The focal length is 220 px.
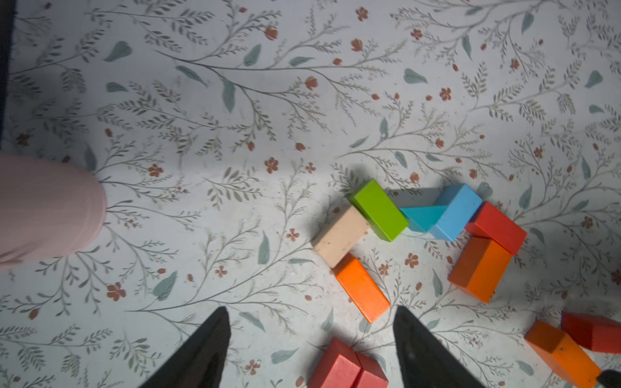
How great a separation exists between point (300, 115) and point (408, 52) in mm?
158

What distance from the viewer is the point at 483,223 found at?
23.7 centimetres

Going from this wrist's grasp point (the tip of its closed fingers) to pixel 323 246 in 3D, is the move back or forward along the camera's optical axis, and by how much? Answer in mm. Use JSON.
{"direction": "forward", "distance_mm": 126}

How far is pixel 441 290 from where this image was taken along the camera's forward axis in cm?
25.8

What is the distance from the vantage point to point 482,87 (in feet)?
0.917

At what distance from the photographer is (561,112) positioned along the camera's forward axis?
28.7 cm

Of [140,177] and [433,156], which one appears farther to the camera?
[433,156]

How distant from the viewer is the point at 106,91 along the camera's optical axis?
0.240 meters

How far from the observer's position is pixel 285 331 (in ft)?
0.785

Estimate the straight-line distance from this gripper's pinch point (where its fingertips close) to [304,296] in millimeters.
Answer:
159

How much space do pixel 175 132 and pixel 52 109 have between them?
128mm

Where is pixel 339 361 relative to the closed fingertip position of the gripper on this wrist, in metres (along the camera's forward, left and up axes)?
(0.121, -0.029, -0.106)

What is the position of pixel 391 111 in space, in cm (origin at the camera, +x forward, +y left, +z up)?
(26.7, -10.0, 9.5)

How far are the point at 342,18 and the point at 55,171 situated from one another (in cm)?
33.4

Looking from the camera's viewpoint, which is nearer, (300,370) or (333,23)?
(300,370)

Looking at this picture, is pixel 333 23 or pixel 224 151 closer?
pixel 224 151

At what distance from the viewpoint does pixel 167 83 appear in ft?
0.808

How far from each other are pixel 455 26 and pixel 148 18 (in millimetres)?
376

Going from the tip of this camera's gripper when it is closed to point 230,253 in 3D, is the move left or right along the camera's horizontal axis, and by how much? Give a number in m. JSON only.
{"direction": "left", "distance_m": 0.088}

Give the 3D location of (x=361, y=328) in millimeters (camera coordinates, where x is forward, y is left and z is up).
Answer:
(247, -58, -144)

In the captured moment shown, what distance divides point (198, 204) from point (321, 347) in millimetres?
202

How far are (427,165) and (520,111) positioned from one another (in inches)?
5.79

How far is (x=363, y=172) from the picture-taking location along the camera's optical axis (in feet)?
0.849

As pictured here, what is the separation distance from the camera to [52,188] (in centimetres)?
18.3

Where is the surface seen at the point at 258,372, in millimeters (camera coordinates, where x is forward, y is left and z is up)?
(234, 56, -181)
